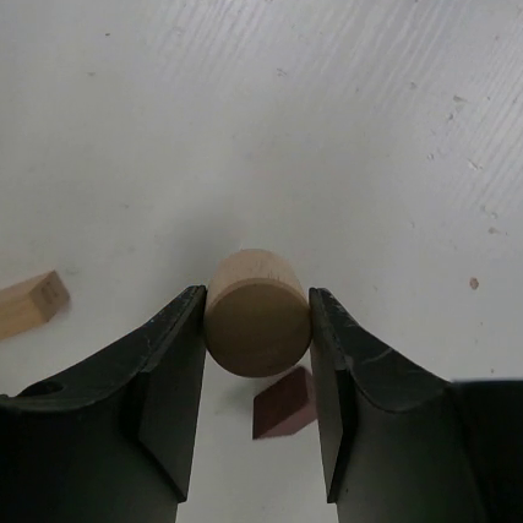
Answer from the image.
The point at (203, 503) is 0.0 centimeters above the table.
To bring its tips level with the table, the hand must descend 5.3 centimeters.
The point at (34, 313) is 2.4 centimeters above the table.
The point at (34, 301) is 2.2 centimeters above the table.
